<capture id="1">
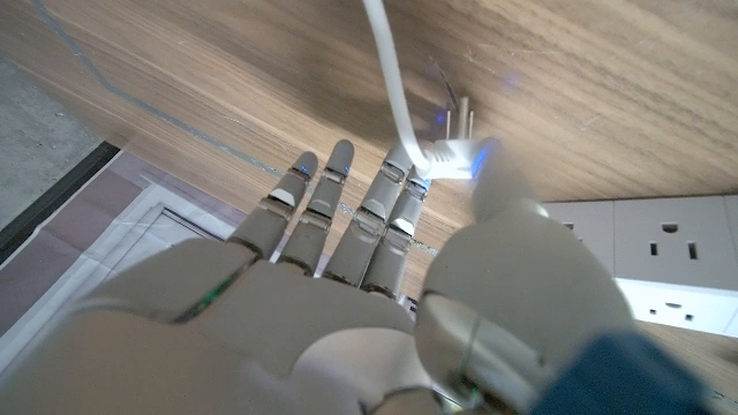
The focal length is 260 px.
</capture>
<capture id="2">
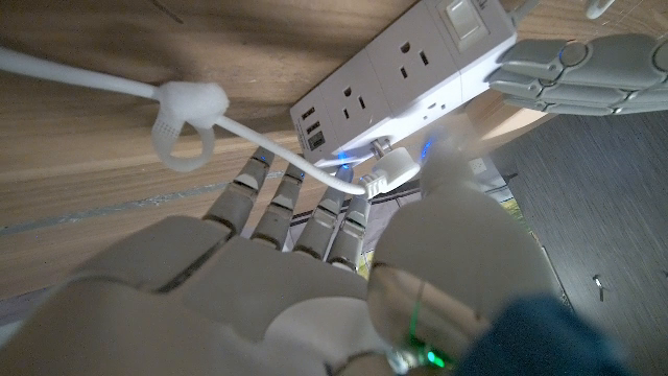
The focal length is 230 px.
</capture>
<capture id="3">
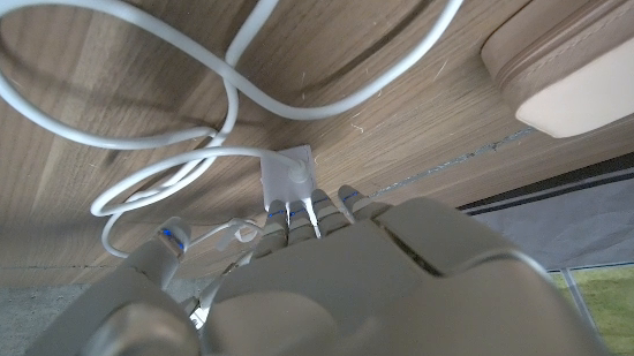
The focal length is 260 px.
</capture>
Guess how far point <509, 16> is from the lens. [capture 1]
4 in
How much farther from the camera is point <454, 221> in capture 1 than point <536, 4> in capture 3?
5 in
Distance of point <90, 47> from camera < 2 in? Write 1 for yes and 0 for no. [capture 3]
0
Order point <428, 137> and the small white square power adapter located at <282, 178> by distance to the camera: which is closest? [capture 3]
the small white square power adapter located at <282, 178>
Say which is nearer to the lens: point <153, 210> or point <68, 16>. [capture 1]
point <68, 16>
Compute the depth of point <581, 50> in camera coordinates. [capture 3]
4 in
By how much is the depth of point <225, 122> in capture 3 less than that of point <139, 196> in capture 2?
4 in
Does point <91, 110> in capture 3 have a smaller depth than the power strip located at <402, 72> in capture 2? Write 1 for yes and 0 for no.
1
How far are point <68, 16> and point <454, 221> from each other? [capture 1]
16 in
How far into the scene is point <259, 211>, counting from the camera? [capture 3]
10 in
